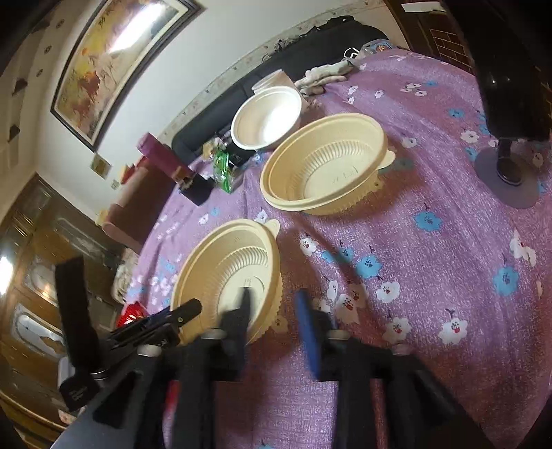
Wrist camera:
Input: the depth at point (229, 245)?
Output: 0.206 m
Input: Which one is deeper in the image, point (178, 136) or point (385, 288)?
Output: point (178, 136)
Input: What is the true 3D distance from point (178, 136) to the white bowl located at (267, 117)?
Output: 1.524 m
